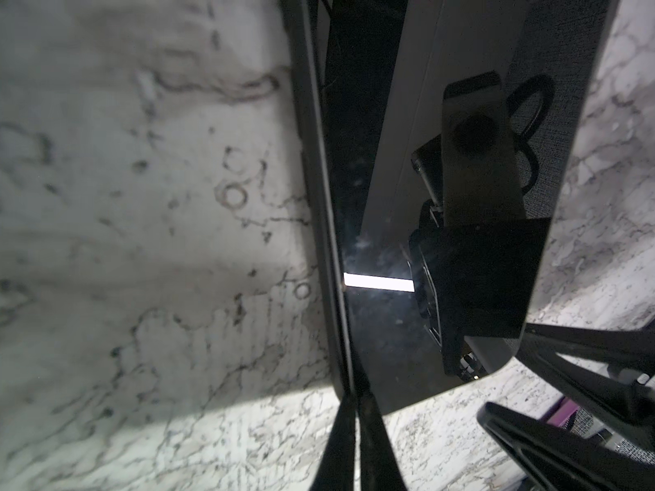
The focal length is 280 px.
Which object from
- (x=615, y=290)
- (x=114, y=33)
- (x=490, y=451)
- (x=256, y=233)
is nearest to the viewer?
(x=114, y=33)

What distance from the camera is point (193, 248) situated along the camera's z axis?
65 mm

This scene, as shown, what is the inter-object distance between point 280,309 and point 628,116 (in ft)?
0.480

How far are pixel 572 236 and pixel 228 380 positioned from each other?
0.503ft

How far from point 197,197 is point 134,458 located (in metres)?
0.076

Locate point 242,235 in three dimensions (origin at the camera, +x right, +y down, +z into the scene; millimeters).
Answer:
(-20, -2, 67)

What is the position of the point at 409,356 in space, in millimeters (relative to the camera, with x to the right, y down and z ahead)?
(32, 40, 101)

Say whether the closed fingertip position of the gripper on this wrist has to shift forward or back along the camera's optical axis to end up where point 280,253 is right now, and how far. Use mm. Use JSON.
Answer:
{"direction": "back", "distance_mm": 20}

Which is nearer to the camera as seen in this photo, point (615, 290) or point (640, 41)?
point (640, 41)

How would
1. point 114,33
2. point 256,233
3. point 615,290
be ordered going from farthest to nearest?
point 615,290, point 256,233, point 114,33

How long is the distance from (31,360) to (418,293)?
9.4 cm

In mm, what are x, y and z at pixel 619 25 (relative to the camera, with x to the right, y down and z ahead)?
(91, -64, 78)

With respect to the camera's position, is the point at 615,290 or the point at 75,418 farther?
the point at 615,290

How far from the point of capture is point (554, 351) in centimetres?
10.3

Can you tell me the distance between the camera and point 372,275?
7.9 cm

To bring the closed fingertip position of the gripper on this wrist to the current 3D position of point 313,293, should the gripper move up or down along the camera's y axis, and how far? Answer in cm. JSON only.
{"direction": "up", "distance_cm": 4.0}

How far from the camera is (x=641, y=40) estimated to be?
0.084 metres

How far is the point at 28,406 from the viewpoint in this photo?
0.067m

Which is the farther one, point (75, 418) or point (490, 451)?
point (490, 451)

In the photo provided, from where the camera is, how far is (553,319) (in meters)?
0.148

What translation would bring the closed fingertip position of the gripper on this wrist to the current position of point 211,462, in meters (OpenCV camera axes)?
(-0.047, 0.016, 0.004)

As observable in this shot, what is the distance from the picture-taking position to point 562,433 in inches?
3.12

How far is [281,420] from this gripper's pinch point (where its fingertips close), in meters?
0.026

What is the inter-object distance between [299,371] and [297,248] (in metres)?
0.043

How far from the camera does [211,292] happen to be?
0.232ft

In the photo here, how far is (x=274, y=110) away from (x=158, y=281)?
0.144 feet

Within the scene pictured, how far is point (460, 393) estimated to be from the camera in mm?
142
